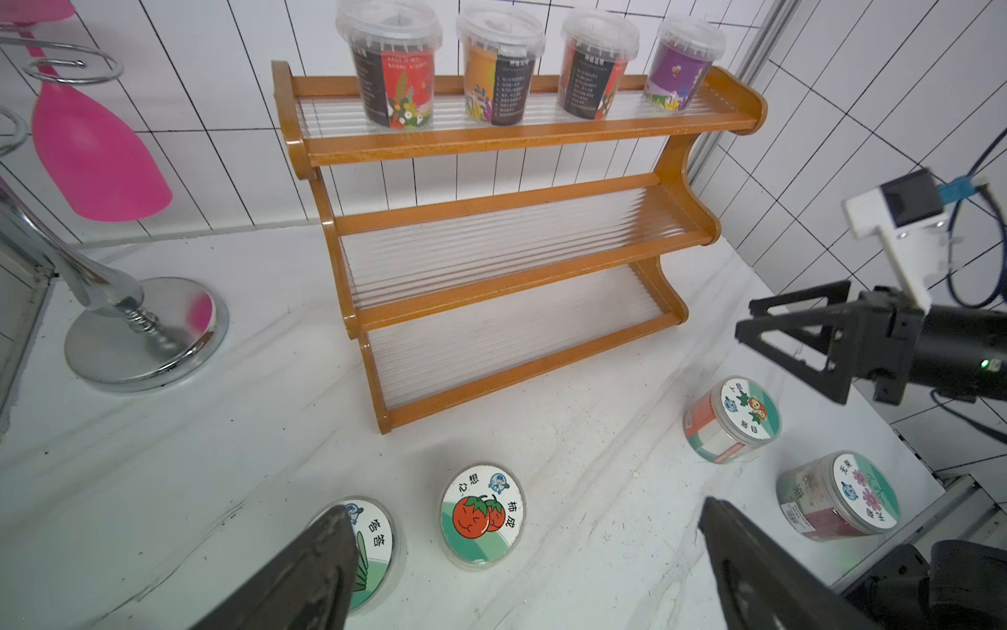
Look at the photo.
[request] Is the green-lidded jar located at (484, 497) small enough across to fit a 2 inches opening?
[reply] No.
[request] What's the camera depth reading for the green-lidded jar located at (484, 497)? Roughly is fine.
[reply] Somewhere near 13 inches.
